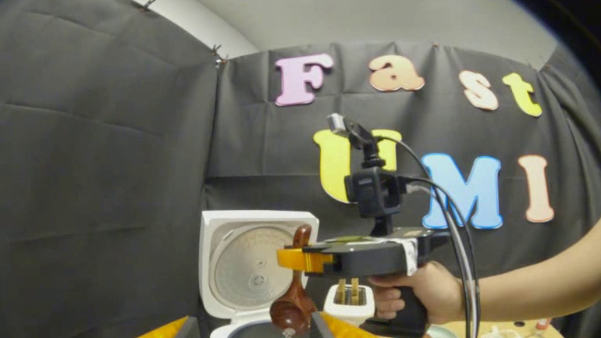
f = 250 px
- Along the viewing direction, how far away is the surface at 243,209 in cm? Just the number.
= 108.4
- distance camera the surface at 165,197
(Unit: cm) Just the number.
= 92.0
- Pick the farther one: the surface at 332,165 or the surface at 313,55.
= surface at 313,55
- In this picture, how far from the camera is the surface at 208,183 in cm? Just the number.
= 115.5
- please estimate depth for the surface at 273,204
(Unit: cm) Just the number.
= 107.0
